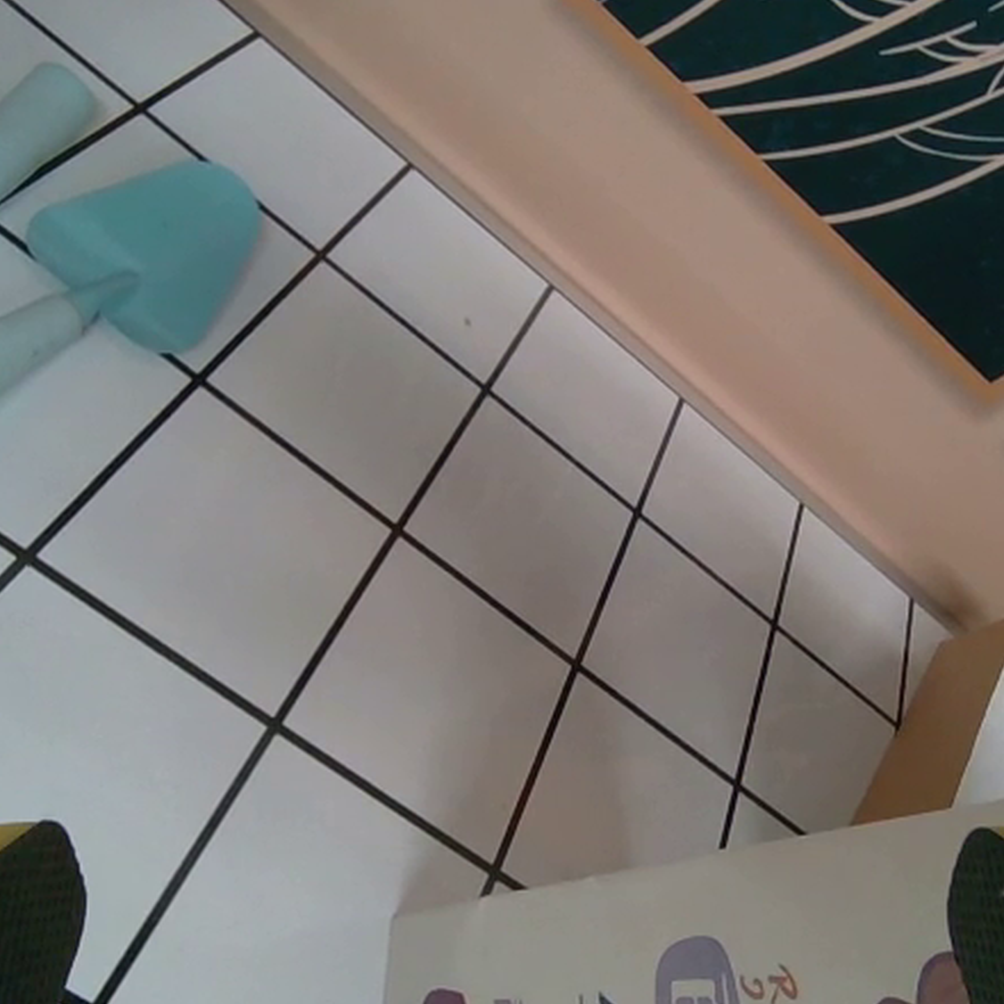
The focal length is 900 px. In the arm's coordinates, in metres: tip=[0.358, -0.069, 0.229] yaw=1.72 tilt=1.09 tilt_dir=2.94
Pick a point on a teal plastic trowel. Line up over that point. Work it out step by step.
Teal plastic trowel: pixel (151, 251)
Where the gripper would land: (83, 985)
Error right in the picture ≈ -0.036 m (measured parallel to the ground, though from here the point appears right of the landing spot)
Error up in the picture ≈ 0.259 m
Picture right, in the arm's axes = (cos(yaw), sin(yaw)) = (cos(1.72), sin(1.72)) = (-0.149, 0.989)
Picture up, in the arm's axes = (-sin(yaw), cos(yaw)) = (-0.989, -0.149)
Move = error right × picture right + error up × picture up = -0.036 × (-0.149, 0.989) + 0.259 × (-0.989, -0.149) = (-0.251, -0.074) m
Goal = tip + move = (0.358, -0.069) + (-0.251, -0.074) = (0.107, -0.143) m
Length of the move = √((-0.251)² + (-0.074)²) = 0.262 m
Already lined up (within 0.02 m)? 0.262 ≥ 0.02, so no
